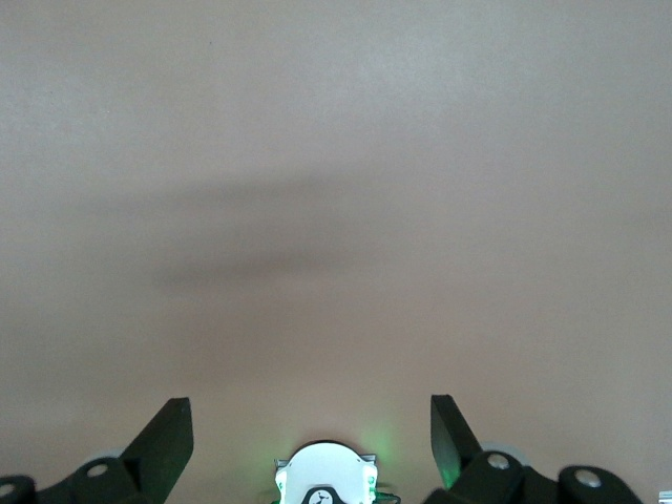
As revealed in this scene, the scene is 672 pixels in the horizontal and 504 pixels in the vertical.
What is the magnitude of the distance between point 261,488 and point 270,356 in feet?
0.996

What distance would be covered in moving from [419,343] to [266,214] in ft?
1.071

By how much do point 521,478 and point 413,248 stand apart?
53.1cm

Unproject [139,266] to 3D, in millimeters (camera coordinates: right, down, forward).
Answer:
(-313, 20, 634)

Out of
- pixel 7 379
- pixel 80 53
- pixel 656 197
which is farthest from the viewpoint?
pixel 7 379

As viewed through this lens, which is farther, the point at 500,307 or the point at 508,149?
the point at 500,307

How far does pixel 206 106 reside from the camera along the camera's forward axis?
0.555 m

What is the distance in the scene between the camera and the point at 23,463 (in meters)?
0.763

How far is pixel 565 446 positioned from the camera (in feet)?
2.437

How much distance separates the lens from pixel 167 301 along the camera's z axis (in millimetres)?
653

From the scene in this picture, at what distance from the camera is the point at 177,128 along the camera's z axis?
1.854 ft

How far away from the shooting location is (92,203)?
23.67 inches

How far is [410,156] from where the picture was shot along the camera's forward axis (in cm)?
57.5

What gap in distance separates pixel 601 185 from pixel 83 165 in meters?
0.750

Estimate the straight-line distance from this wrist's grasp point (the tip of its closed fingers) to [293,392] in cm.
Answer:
57.8

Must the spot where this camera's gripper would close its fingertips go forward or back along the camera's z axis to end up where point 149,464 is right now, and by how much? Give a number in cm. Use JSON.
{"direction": "back", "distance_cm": 4.7}

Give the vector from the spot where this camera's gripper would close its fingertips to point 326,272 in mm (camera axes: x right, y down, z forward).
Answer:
(-9, -30, 471)

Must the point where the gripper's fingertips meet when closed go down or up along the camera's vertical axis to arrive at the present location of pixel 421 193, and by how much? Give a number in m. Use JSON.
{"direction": "up", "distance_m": 0.147}

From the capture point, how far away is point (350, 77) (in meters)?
0.541

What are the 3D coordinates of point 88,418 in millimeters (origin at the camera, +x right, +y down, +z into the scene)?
(-452, 298, 728)

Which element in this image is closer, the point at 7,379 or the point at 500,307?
the point at 500,307

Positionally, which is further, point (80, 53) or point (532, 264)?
point (532, 264)

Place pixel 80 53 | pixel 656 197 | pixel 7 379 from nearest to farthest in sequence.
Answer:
pixel 80 53, pixel 656 197, pixel 7 379

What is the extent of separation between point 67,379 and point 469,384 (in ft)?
2.295

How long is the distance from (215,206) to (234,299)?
0.502ft

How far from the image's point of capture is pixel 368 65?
1.760 feet

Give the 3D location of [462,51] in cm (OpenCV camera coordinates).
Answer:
(16.3, -26.5, 52.9)
